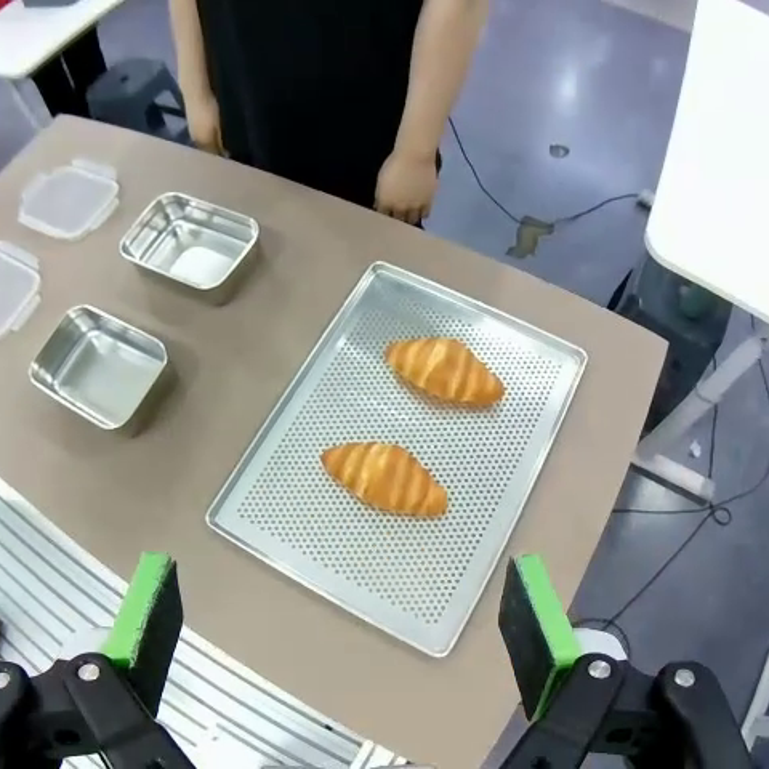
Q1. Hmm, which would you say is smaller in real life, the croissant at column 382, row 473 or the perforated tray at column 410, row 575?
A1. croissant

Q2. Relative to the croissant at column 382, row 473, where is the perforated tray at column 410, row 575 along the camera's left/right, up/down and forward/back axes? [cm] Use signs: + is right and down and forward.
A2. [3.2, 11.3, -0.1]

